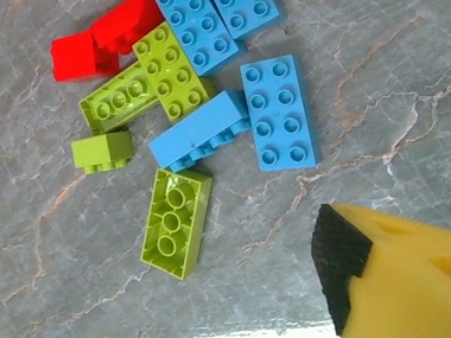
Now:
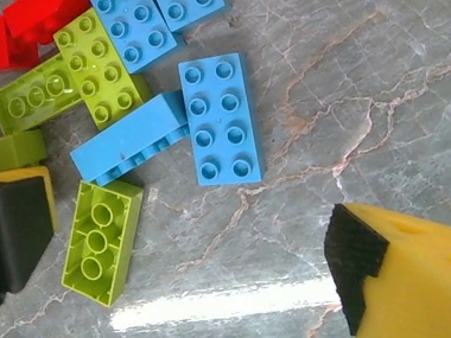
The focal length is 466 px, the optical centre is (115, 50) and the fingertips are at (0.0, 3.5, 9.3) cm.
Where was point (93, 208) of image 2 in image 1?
[167, 192]
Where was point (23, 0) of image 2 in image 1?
[107, 17]
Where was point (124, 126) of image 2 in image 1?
[193, 119]
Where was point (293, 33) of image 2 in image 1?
[342, 38]
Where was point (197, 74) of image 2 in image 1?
[256, 73]
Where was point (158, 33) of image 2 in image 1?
[222, 40]
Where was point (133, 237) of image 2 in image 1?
[203, 221]
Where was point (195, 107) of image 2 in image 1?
[255, 102]
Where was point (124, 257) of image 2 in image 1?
[195, 237]
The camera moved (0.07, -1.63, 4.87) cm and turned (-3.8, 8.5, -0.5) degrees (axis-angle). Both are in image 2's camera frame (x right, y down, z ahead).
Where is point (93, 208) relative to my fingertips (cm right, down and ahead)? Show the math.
Match in image 1: (167, 192)
Lens distortion: small
Without the rotation = (167, 192) rotated by (3.8, -8.5, 0.5) degrees = (96, 158)
Parallax in y = 158 - 208 = -50 px
Pixels from centre = 158 - 50 = 108 px
Depth = (focal length * move down - pixels from centre * move ahead) / parallax = (466 * (-1.63) - 108 * 4.87) / (-50) = (-759.58 - 525.96) / (-50) = -1285.54 / (-50) = 25.7 cm
Right of the camera = (x - centre x) * depth / focal length = (93 - 115) * 25.7 / 466 = -1.2 cm
Down from the camera = (y - centre y) * depth / focal length = (208 - 50) * 25.7 / 466 = 8.7 cm
From the fingertips = (right, down, depth) - fingertips = (-1.2, 8.7, 25.7) - (0.0, 3.5, 9.3) = (-1.2, 5.2, 16.4) cm
If I closed now, would that point be between the fingertips? no
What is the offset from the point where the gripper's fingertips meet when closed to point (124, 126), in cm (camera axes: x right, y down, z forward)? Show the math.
Match in image 1: (193, 119)
Lens distortion: small
Without the rotation = (193, 119) rotated by (3.8, -8.5, 0.5) degrees = (122, 87)
Parallax in y = 87 - 126 = -39 px
Pixels from centre = 87 - 50 = 37 px
Depth = (focal length * move down - pixels from centre * move ahead) / parallax = (466 * (-1.63) - 37 * 4.87) / (-39) = (-759.58 - 180.19) / (-39) = -939.77 / (-39) = 24.1 cm
Right of the camera = (x - centre x) * depth / focal length = (124 - 115) * 24.1 / 466 = 0.5 cm
Down from the camera = (y - centre y) * depth / focal length = (126 - 50) * 24.1 / 466 = 3.9 cm
From the fingertips = (right, down, depth) - fingertips = (0.5, 3.9, 24.1) - (0.0, 3.5, 9.3) = (0.5, 0.4, 14.8) cm
If I closed now, would that point be between the fingertips? no
